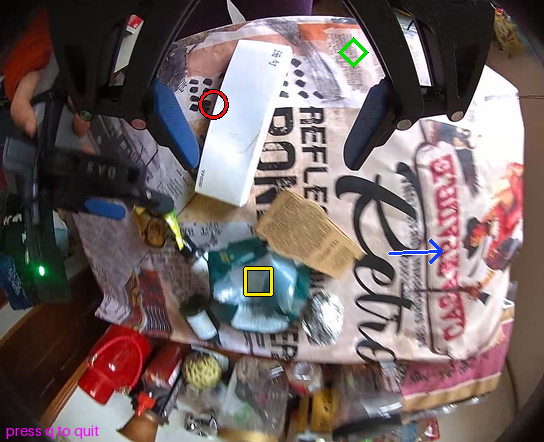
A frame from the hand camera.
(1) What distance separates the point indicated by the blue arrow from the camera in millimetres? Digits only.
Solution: 188
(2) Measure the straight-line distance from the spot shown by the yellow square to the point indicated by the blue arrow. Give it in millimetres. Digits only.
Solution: 217
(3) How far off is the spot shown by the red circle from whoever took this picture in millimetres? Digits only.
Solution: 176
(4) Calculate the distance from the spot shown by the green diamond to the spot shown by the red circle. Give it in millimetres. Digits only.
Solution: 148
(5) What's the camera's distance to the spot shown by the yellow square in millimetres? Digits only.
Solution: 175
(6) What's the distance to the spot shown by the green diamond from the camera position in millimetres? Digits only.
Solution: 139
